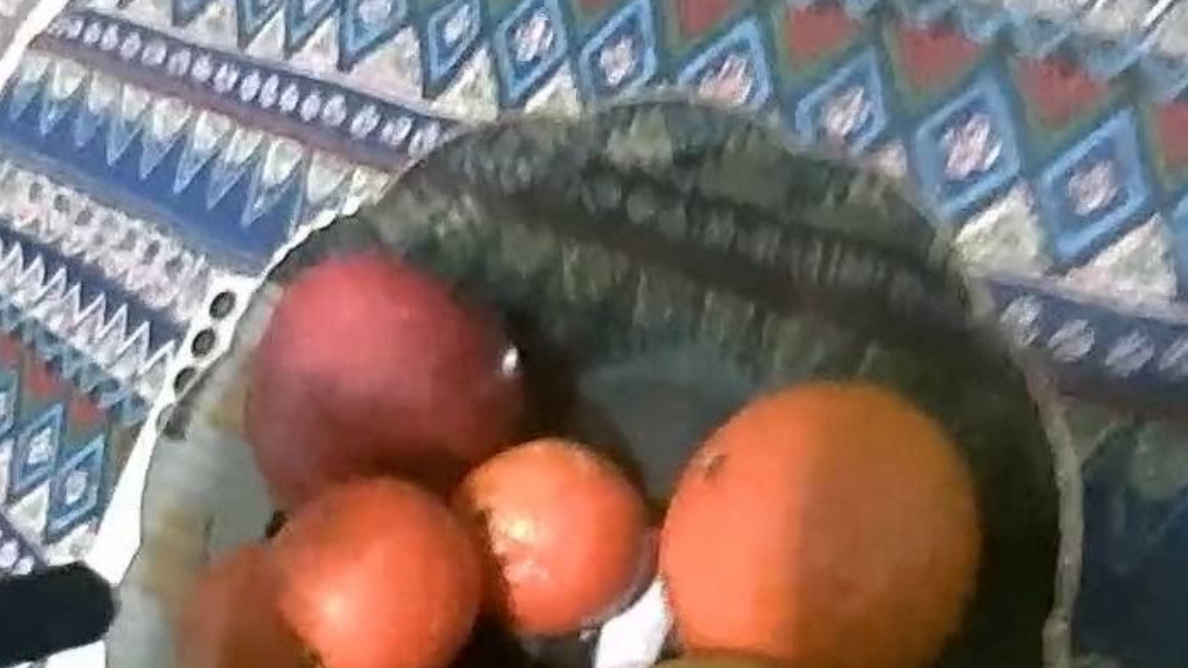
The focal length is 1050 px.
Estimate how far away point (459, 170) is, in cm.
26.7
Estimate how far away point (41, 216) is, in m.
0.395
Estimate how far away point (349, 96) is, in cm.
34.6
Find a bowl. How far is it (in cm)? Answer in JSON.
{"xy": [677, 264], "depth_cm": 28.0}
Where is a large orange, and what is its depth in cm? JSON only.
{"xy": [818, 532], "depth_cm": 18.5}
